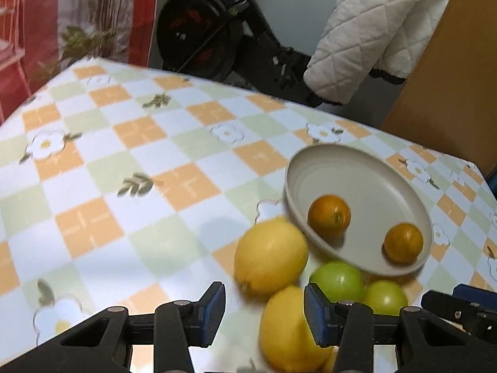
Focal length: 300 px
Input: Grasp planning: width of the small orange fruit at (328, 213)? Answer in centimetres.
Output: approximately 4.2 centimetres
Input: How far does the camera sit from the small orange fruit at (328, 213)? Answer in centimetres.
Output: approximately 27.9 centimetres
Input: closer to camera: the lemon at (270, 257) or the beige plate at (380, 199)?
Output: the lemon
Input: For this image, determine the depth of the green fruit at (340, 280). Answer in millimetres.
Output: approximately 236 millimetres
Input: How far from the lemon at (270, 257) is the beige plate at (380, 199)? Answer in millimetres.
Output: approximately 217 millimetres
